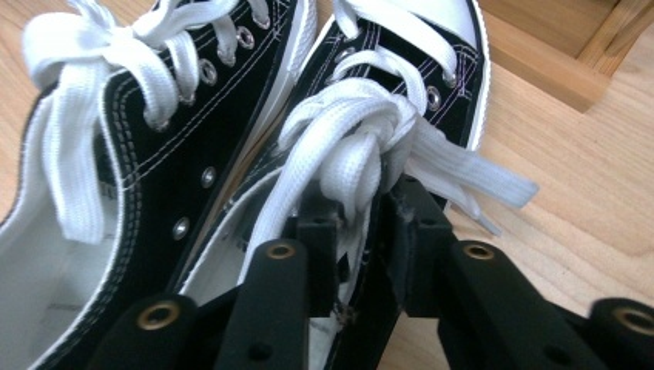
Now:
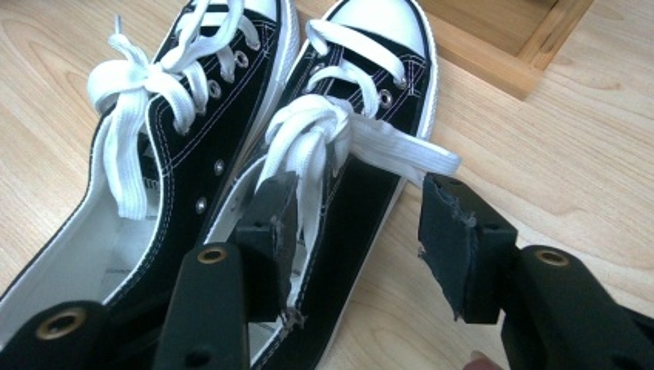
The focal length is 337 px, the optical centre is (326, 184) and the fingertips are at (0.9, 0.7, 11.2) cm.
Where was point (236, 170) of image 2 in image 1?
[231, 185]
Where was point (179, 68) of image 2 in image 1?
[159, 38]
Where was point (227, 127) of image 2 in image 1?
[222, 124]
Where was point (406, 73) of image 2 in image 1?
[457, 67]
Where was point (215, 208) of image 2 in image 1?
[201, 233]
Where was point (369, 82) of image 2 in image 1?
[415, 75]
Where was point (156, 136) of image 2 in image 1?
[114, 130]
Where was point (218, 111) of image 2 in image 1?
[211, 102]
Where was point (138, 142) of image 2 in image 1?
[93, 138]
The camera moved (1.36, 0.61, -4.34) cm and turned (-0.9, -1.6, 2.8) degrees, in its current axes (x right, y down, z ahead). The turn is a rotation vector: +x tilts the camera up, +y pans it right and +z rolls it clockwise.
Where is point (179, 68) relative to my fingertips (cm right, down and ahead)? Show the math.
Match in image 1: (159, 38)
Lens distortion: small
Corrected for the turn = (159, 38) rotated by (0.9, 1.6, -2.8) degrees = (163, 42)
Disparity in y = 42 − 68 = -26 px
Pixels from centre = 42 − 184 = -142 px
Depth = (focal length × move down − pixels from centre × move ahead) ÷ disparity = (337 × 0.61 − (-142) × (-4.34)) ÷ (-26) = (205.57 − 616.28) ÷ (-26) = -410.71 ÷ (-26) = 15.8 cm
Right of the camera = (x − centre x) × depth ÷ focal length = (179 − 326) × 15.8 ÷ 337 = -6.9 cm
Down from the camera = (y − centre y) × depth ÷ focal length = (68 − 184) × 15.8 ÷ 337 = -5.4 cm
Offset = (right, down, depth) − fingertips = (-6.9, -5.4, 15.8) − (0.9, 0.7, 11.2) = (-7.8, -6.1, 4.6) cm
Between the fingers? no
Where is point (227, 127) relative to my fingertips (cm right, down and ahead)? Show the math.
Match in image 1: (222, 124)
Lens distortion: small
Corrected for the turn = (222, 124) rotated by (0.9, 1.6, -2.8) degrees = (229, 124)
Disparity in y = 124 − 127 = -3 px, too small to triangulate
Estimated depth ≈ 17.7 cm
Right of the camera = (x − centre x) × depth ÷ focal length = (227 − 326) × 17.7 ÷ 337 = -5.2 cm
Down from the camera = (y − centre y) × depth ÷ focal length = (127 − 184) × 17.7 ÷ 337 = -3.0 cm
Offset = (right, down, depth) − fingertips = (-5.2, -3.0, 17.7) − (0.9, 0.7, 11.2) = (-6.1, -3.7, 6.5) cm
Between the fingers? no
